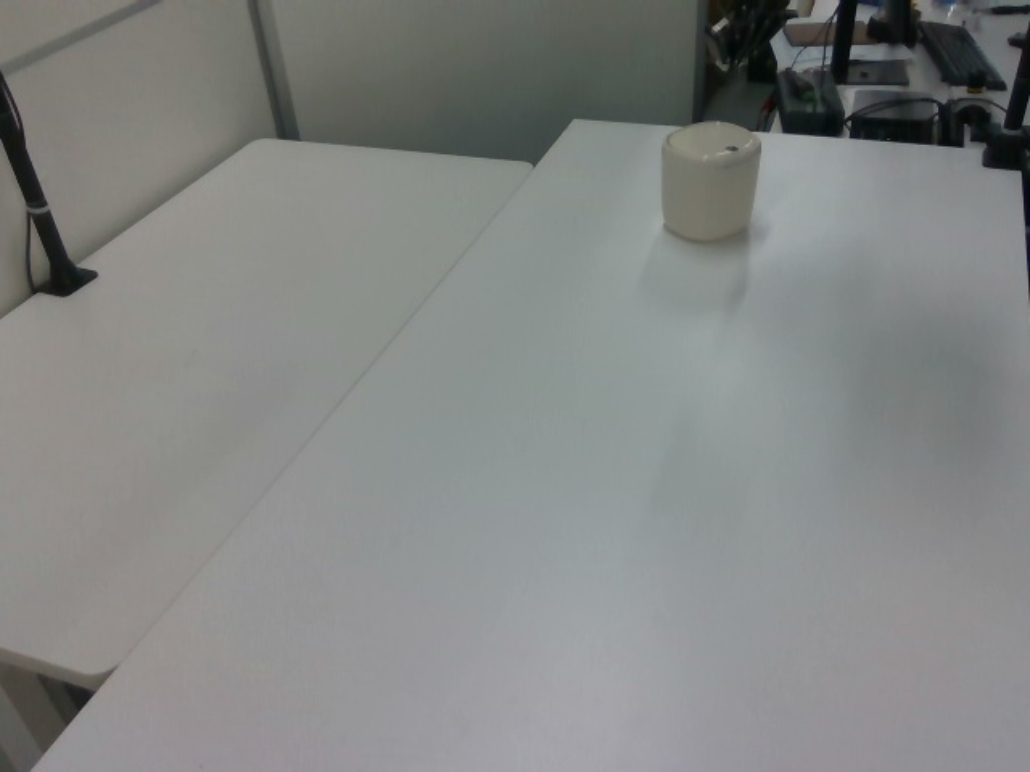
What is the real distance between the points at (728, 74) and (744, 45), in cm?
4.9
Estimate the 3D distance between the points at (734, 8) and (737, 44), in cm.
5.3
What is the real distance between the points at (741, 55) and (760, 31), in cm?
4.0
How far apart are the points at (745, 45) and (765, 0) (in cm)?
7.7
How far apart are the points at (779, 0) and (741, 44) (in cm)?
7.4
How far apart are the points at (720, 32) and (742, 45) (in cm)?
4.4
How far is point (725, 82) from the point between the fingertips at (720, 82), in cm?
1.6
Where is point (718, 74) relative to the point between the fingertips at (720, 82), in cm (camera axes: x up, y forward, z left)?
0.4, -2.1, 0.6
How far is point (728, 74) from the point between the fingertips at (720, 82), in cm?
2.6
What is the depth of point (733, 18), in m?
1.192
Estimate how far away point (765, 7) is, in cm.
117.0
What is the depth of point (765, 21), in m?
1.215
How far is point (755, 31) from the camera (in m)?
1.230
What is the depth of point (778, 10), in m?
1.179
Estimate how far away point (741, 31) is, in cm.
121.5
